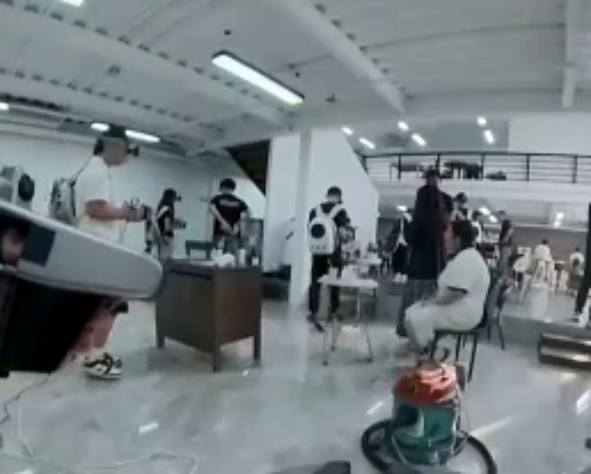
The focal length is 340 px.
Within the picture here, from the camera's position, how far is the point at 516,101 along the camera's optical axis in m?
3.182

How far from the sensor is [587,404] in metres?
1.646

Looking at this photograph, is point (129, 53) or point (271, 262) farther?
point (271, 262)

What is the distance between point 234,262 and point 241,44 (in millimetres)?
2228

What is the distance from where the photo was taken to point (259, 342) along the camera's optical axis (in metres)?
2.678

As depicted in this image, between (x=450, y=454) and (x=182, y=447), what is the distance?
124.4cm

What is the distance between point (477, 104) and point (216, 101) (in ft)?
11.059

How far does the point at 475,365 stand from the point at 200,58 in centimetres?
411.2

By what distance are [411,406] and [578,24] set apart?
274.7 cm

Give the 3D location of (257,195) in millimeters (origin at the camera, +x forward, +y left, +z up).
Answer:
(5863, 633, 689)

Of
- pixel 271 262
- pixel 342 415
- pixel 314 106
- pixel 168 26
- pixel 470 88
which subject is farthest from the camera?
pixel 271 262

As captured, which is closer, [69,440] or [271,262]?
[69,440]

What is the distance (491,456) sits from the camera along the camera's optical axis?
3.982 feet

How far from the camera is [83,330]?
0.175 m

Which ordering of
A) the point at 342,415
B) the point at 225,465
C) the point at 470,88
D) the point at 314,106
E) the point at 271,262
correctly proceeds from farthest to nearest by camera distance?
the point at 271,262, the point at 314,106, the point at 470,88, the point at 342,415, the point at 225,465

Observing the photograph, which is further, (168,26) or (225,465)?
(168,26)

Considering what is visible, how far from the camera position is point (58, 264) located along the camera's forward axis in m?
0.149

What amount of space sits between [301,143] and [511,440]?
4.441m

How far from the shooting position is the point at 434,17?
7.997 feet

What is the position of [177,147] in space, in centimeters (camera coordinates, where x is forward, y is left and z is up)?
(591.1, 201.0, 152.7)

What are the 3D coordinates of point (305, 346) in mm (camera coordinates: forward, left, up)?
(3006, -75, -983)

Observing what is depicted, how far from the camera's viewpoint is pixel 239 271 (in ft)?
8.191

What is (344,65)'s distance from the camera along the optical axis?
3512 millimetres
